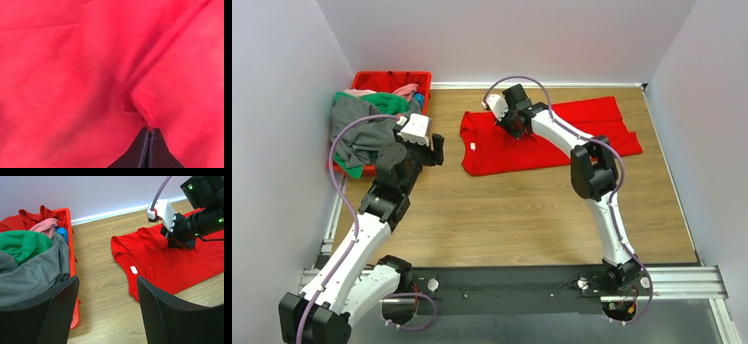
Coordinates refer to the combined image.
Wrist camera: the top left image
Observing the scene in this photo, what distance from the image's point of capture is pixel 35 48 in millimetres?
153

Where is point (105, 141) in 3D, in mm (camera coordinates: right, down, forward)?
(-3, 33, 167)

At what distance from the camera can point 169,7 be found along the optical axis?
15.3cm

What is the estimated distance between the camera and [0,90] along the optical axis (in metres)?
0.16

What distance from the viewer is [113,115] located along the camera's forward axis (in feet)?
0.54

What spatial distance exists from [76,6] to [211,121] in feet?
0.32

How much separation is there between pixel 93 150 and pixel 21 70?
58mm

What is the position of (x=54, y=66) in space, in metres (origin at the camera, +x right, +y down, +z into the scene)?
(-0.029, -0.009, 0.155)

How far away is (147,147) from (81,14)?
2.96 inches

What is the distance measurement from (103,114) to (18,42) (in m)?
0.06

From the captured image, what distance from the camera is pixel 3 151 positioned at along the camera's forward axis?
165 mm

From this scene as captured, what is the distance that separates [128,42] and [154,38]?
0.01m

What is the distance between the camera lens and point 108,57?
0.502 feet

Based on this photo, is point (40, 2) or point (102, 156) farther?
point (102, 156)

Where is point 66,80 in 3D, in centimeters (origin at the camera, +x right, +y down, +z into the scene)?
(-2.3, -0.2, 15.6)

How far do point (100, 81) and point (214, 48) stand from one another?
0.07 m

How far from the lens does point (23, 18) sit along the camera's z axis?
0.15 m

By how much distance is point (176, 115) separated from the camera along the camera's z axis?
160mm

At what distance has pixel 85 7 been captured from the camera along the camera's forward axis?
0.491 feet
